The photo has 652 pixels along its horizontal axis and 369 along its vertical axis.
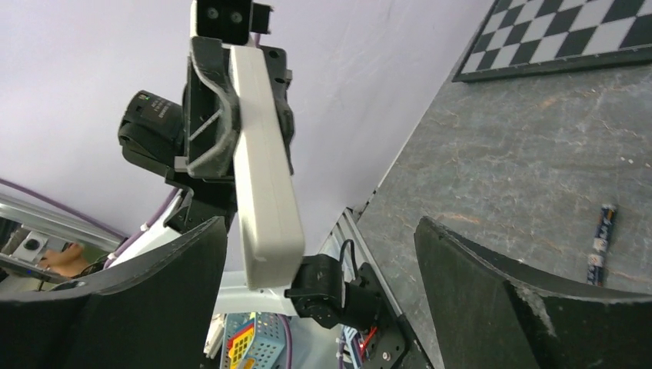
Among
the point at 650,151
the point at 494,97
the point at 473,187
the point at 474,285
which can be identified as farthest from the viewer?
the point at 494,97

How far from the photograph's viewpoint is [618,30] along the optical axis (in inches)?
13.24

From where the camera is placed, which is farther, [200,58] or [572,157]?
[572,157]

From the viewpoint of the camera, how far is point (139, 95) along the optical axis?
295 mm

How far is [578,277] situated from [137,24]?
2.443 ft

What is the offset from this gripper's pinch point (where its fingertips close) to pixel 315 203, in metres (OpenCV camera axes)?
(-0.019, 0.025, 0.639)

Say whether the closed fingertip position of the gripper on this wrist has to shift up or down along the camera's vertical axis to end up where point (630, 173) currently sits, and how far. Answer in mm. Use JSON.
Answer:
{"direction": "up", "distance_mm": 28}

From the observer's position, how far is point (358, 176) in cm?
78.1

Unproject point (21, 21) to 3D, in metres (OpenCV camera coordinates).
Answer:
(-0.521, -0.283, 0.569)

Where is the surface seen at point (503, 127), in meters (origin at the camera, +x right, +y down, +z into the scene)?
(0.245, -0.079, 0.452)

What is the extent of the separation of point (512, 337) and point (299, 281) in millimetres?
408

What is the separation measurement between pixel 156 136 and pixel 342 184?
524 mm

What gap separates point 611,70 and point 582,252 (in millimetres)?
200

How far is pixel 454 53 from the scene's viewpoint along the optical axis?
2.324ft

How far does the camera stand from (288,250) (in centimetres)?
12.2

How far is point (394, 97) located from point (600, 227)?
1.640 ft

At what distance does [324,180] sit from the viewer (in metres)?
0.771

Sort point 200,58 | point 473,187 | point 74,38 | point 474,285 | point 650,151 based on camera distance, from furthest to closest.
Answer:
point 74,38, point 473,187, point 650,151, point 200,58, point 474,285

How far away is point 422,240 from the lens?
14.1 centimetres

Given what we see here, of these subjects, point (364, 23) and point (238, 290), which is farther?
point (364, 23)

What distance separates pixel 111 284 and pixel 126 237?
0.781 meters

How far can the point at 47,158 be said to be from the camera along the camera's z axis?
65.5 centimetres

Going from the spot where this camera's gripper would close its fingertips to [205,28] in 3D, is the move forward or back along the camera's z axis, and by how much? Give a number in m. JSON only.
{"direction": "forward", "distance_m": 0.105}

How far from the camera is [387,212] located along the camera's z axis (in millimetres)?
629

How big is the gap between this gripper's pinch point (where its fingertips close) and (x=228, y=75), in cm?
13.8

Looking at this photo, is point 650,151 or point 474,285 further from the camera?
point 650,151

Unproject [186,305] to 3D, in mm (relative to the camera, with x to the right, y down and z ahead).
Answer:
(-44, 38, 106)
